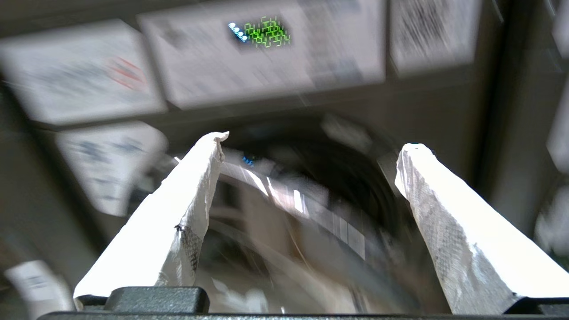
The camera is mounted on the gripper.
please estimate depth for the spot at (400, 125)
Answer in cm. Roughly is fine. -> 43 centimetres
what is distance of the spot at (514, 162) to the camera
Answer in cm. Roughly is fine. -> 46 centimetres
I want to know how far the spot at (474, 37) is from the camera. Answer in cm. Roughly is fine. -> 37 centimetres
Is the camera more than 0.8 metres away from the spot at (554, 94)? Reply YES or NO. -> NO
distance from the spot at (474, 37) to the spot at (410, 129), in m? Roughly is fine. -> 0.14 metres
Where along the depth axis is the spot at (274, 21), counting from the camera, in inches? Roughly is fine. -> 13 inches
